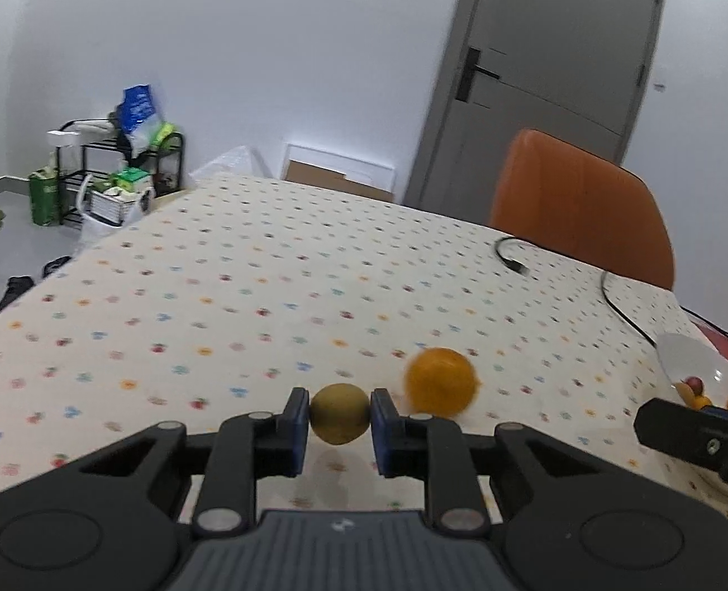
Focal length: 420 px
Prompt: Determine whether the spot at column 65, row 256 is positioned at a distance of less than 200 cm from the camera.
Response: Yes.

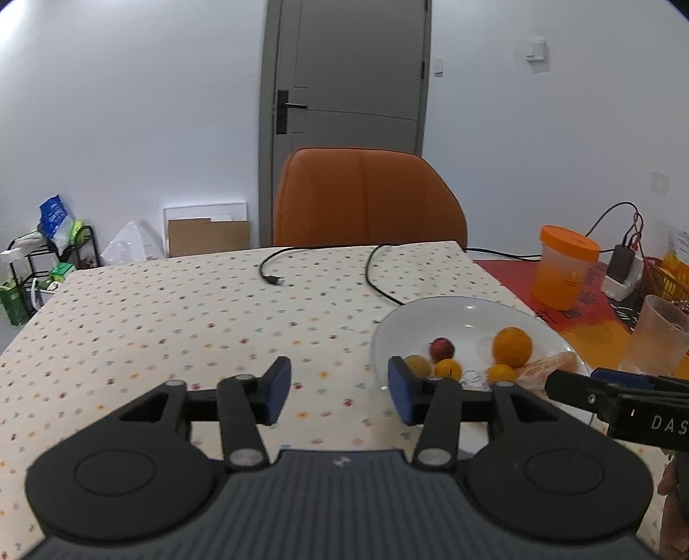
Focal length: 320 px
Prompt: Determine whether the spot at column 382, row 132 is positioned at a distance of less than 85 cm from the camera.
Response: No.

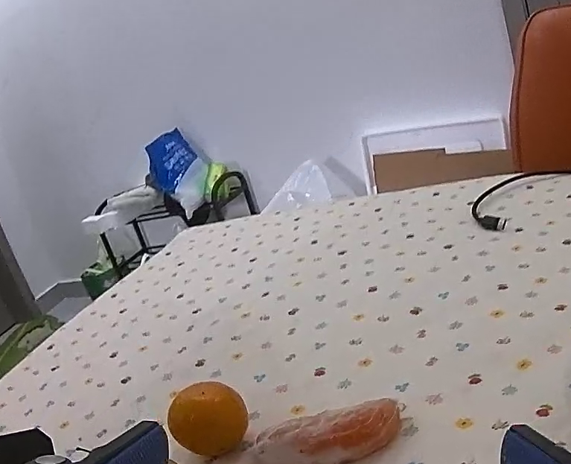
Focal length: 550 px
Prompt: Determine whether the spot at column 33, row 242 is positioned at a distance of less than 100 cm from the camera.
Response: No.

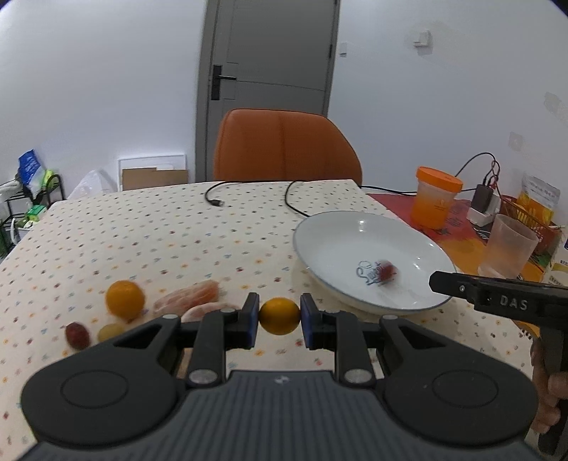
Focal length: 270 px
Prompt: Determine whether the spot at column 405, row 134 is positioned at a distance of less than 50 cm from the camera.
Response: No.

